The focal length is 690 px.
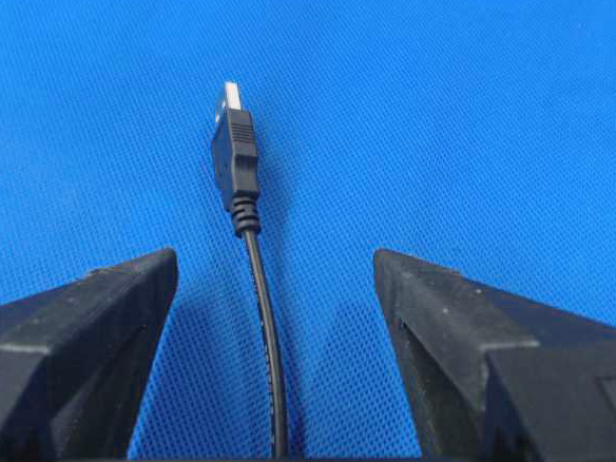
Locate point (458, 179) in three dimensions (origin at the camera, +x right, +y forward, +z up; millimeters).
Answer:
(45, 207, 15)

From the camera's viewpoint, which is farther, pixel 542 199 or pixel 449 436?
pixel 542 199

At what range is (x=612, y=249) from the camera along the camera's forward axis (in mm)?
198

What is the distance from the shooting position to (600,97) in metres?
0.229

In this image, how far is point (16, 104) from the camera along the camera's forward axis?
20.8 cm

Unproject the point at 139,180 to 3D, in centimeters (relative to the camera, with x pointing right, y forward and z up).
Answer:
(-4.9, 19.7, 1.4)

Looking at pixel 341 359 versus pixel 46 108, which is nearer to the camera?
pixel 341 359

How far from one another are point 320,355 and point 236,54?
0.357 feet

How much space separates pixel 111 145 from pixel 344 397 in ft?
0.332

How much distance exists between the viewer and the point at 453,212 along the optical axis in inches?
7.90

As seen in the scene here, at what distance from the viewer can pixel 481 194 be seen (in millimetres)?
205

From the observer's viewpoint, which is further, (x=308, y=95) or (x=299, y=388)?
(x=308, y=95)

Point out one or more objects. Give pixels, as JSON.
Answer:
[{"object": "wire", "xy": [237, 172]}]

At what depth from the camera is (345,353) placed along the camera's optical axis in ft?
0.567

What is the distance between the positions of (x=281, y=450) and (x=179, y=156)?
9.1 centimetres

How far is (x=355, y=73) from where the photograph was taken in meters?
0.227

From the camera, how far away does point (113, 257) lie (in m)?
0.182

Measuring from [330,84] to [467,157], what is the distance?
0.050m
